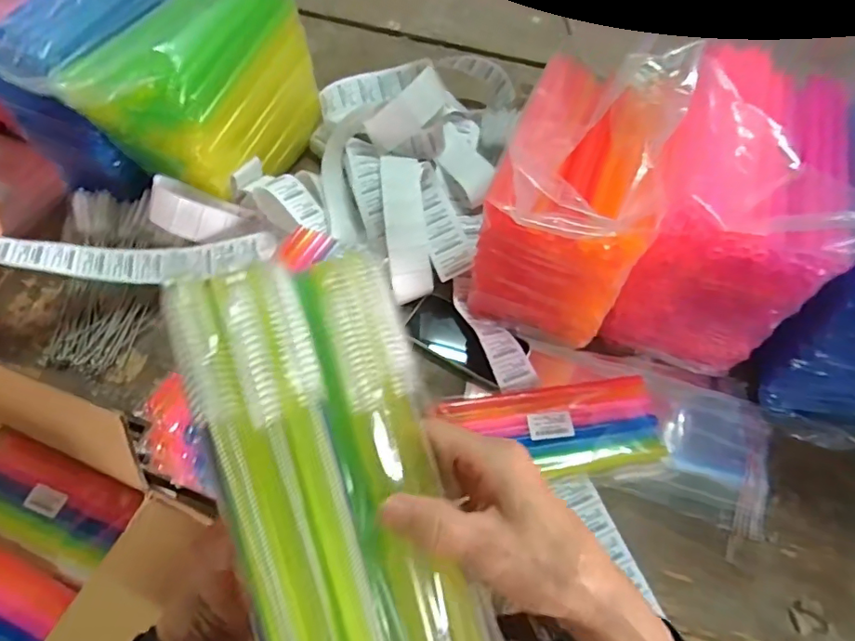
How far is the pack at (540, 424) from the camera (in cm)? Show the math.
Edges: (437, 415), (646, 387)
Actual span ≈ 24.3 cm
Apparent span = √((646 − 437)² + (415 − 387)²) = 211 px
Focal length ≈ 520 px
Distance = focal length × actual span / apparent span = 520 × 24.3 / 211 = 59.9 cm
